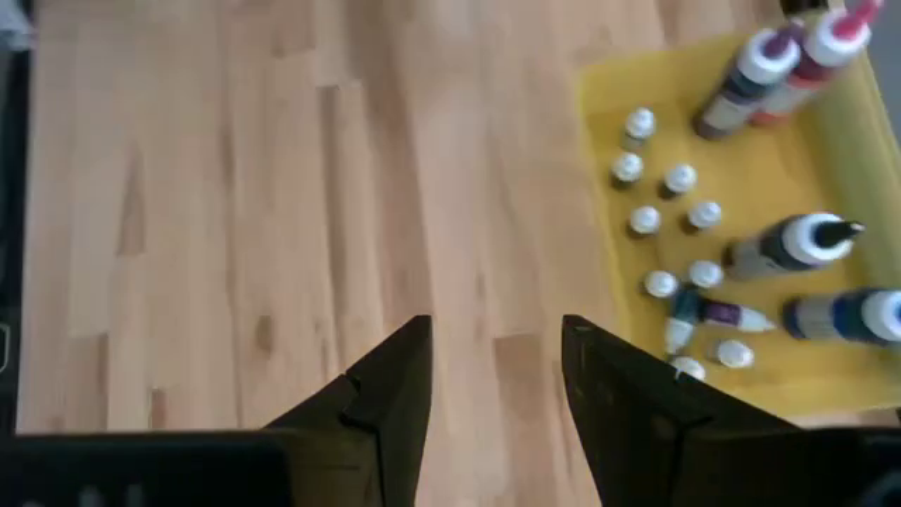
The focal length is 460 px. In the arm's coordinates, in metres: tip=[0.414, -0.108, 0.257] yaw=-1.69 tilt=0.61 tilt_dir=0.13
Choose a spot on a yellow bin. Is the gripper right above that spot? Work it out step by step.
Yellow bin: at (606, 120)
Where the gripper would land: (527, 351)
Offset right in the image ≈ 0.071 m
Offset up in the image ≈ 0.187 m
Image right, in the arm's axes = (cos(yaw), sin(yaw)) = (cos(-1.69), sin(-1.69)) = (-0.119, -0.993)
Image up, in the arm's axes = (-sin(yaw), cos(yaw)) = (0.993, -0.119)
Move = offset right · image right + offset up · image up = 0.071 · (-0.119, -0.993) + 0.187 · (0.993, -0.119) = (0.177, -0.093) m
Target = tip + move = (0.414, -0.108) + (0.177, -0.093) = (0.591, -0.201) m
Distance to move = √(0.177² + (-0.093)²) = 0.200 m
Lined up (within 0.02 m)? 0.200 ≥ 0.02, so no
